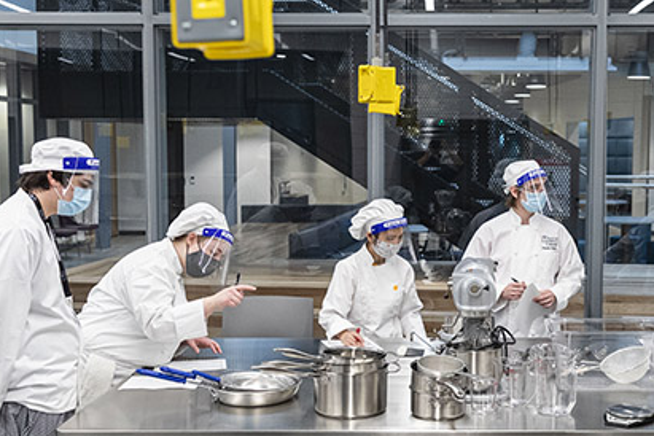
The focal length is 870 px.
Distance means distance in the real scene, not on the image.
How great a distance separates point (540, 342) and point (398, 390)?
48cm

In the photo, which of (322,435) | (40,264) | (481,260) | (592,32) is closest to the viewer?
(322,435)

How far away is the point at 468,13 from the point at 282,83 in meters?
1.01

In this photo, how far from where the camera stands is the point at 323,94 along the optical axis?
4.55m

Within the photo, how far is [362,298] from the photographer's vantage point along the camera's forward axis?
12.5ft

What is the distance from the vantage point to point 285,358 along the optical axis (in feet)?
10.2

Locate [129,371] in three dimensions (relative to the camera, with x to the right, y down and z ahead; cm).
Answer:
(-70, 57, 337)

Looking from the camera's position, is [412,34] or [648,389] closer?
[648,389]

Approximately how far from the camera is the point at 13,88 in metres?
4.80

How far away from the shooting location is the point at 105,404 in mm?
2768

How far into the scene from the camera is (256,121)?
15.1 feet

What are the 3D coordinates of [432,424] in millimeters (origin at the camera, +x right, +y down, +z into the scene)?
(298, 584, 2444)

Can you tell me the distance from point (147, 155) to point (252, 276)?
2.63 feet

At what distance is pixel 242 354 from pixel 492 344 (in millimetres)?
1105

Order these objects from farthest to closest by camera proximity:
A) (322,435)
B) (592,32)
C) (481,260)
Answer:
(592,32), (481,260), (322,435)

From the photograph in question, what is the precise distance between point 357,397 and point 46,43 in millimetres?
2990

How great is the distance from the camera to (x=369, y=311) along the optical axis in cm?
381

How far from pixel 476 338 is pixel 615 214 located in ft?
6.43

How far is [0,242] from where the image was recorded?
2798 millimetres

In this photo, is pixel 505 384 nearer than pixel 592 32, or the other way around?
pixel 505 384

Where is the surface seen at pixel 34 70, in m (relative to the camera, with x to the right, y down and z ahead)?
(-1.43, -0.73, 4.75)

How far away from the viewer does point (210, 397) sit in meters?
2.79

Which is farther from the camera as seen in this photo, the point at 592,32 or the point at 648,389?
the point at 592,32
